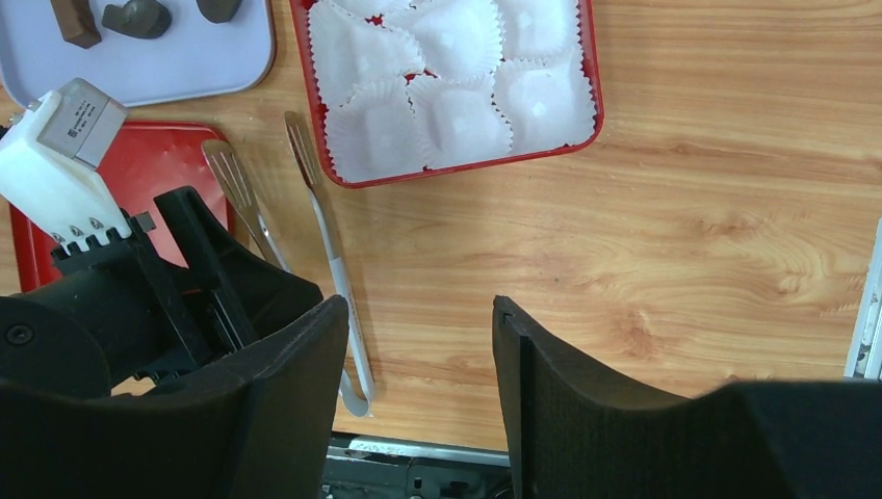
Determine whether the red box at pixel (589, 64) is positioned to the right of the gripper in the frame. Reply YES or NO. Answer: YES
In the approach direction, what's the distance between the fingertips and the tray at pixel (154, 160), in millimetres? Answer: Approximately 203 mm
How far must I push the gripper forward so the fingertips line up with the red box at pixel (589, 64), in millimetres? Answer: Approximately 192 mm
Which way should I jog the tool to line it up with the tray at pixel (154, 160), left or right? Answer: Left
